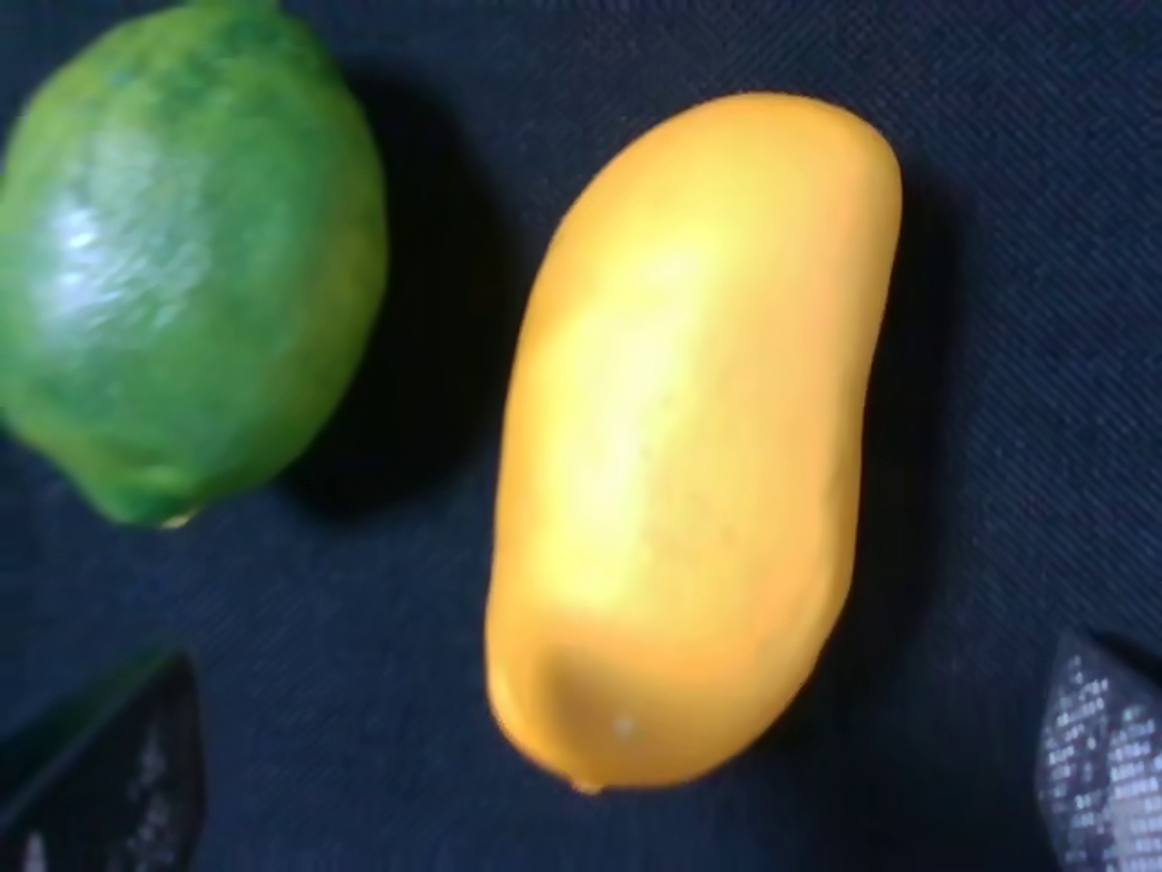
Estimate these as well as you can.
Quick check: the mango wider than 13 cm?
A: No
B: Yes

A

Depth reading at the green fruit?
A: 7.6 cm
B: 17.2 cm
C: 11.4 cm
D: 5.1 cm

B

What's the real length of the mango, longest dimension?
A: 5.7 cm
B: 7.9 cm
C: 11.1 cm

C

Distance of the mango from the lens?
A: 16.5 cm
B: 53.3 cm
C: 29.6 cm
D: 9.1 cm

A

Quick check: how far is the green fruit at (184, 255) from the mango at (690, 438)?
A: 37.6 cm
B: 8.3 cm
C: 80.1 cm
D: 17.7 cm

B

